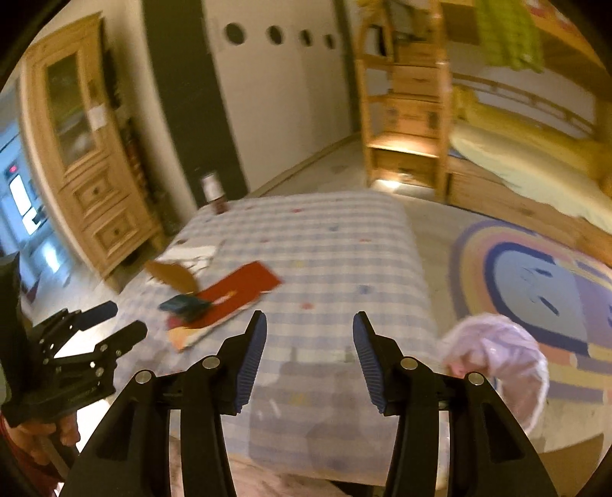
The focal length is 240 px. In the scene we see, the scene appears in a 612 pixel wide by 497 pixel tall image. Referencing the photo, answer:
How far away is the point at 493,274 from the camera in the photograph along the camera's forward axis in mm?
734

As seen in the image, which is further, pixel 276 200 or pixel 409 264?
pixel 276 200

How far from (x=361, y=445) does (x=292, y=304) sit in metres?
0.17

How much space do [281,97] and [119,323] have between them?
160.0cm

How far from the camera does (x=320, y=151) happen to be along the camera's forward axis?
1899 millimetres

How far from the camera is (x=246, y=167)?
1.32 metres

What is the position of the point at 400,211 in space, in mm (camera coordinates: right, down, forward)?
(175, -94, 422)

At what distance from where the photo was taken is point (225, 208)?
0.48 m

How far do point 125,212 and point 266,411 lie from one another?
121.8 cm

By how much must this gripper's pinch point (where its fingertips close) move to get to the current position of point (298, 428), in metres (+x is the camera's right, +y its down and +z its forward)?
(-0.011, 0.108, 0.036)

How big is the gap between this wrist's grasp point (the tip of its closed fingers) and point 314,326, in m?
0.12

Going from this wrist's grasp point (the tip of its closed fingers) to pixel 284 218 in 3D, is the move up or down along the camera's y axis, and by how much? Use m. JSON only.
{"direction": "up", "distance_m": 0.112}

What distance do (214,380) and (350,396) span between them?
6.09 inches

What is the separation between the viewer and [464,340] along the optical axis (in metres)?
0.37

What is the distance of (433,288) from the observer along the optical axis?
756 mm

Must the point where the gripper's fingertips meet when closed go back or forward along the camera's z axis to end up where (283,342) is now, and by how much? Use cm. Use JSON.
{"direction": "forward", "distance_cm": 10.7}

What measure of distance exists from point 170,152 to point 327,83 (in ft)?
4.92

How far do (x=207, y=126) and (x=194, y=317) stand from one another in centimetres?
112.9

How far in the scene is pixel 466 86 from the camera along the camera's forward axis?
1365mm

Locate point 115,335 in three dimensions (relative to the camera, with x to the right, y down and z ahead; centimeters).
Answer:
(-14.6, 5.7, 12.6)

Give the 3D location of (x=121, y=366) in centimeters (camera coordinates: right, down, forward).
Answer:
(-25.8, 14.6, 22.1)

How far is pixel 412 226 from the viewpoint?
1031mm

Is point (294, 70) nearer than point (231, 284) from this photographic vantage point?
No

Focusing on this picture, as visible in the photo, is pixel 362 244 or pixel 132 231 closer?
pixel 362 244

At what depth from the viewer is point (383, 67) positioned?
1105 mm

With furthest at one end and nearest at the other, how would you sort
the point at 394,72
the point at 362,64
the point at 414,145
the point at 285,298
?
the point at 394,72
the point at 414,145
the point at 362,64
the point at 285,298

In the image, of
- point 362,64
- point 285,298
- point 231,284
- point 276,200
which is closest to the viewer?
point 285,298
